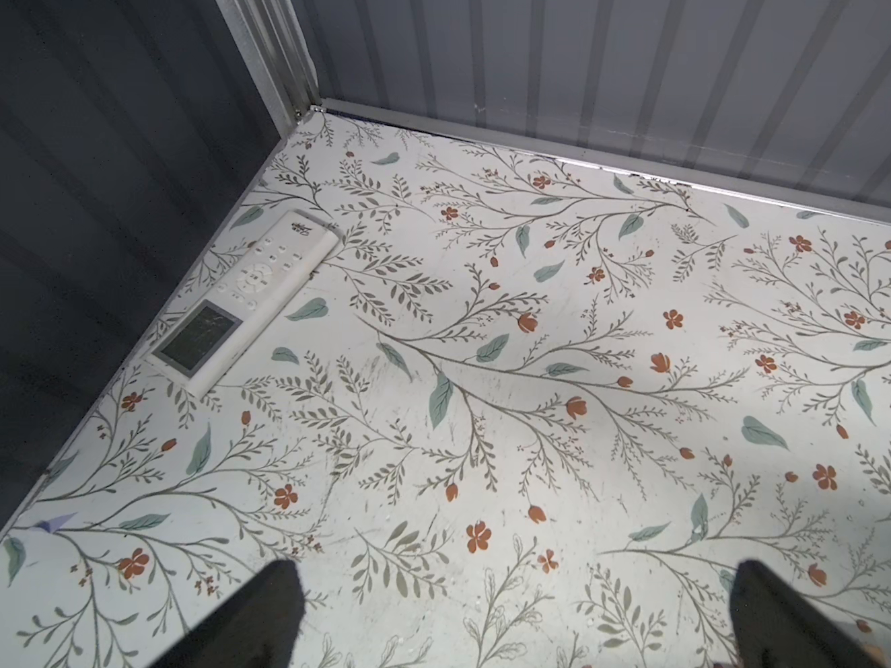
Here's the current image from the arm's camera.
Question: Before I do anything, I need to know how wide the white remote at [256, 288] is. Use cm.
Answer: 5 centimeters

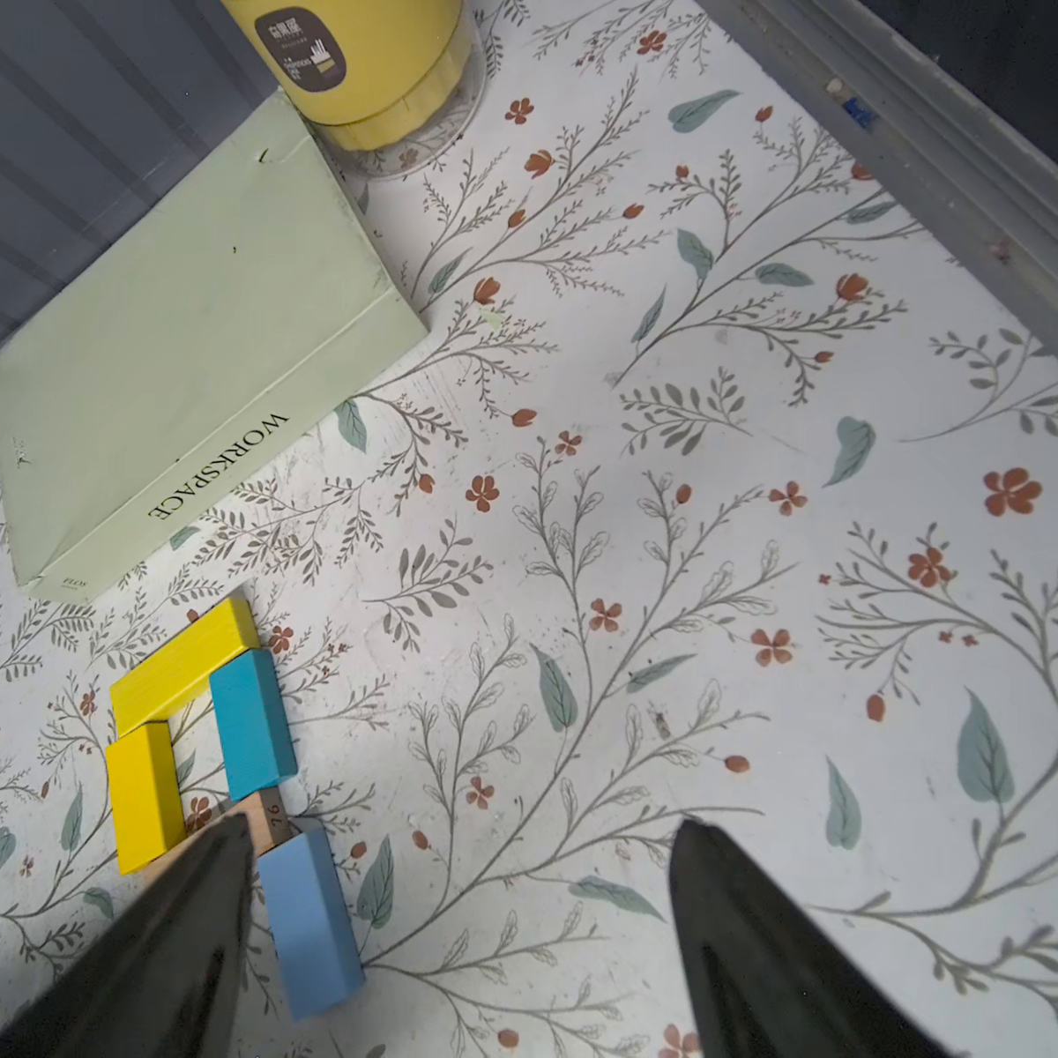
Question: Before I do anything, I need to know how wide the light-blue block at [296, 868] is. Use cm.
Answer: 3 centimeters

